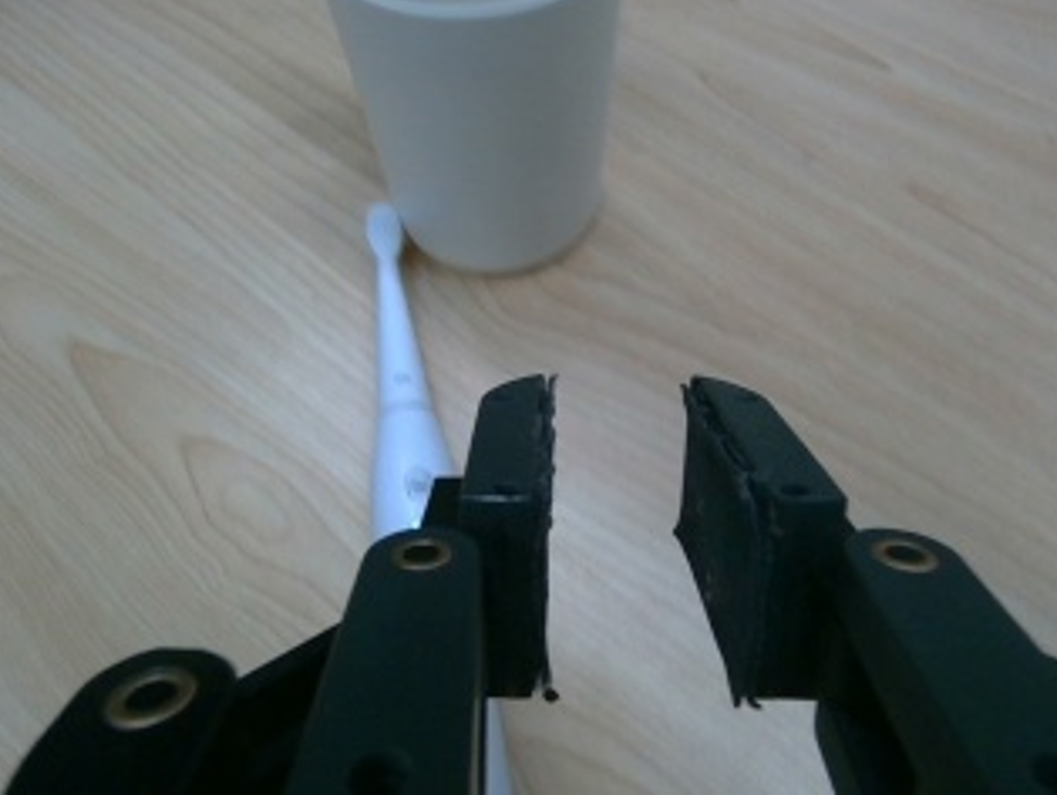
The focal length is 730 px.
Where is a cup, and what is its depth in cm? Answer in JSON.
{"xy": [483, 62], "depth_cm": 16.7}
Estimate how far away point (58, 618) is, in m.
0.19
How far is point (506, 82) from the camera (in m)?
0.17
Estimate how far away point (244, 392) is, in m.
0.22
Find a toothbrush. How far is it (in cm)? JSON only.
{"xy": [415, 456], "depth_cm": 19.5}
